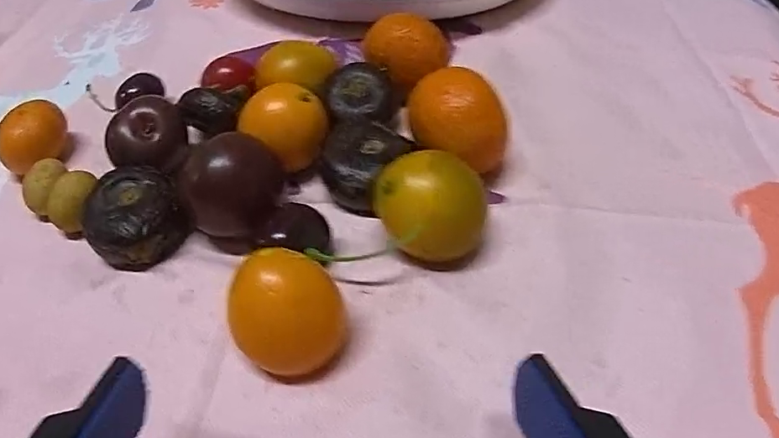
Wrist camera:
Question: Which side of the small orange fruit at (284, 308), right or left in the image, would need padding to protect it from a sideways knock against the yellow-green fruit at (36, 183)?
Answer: left

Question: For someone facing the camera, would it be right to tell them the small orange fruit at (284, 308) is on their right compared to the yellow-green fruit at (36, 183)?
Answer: no

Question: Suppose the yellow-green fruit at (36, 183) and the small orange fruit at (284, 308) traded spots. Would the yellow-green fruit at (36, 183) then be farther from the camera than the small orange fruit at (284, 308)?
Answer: no

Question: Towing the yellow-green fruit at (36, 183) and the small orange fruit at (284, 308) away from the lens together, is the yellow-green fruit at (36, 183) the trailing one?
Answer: no

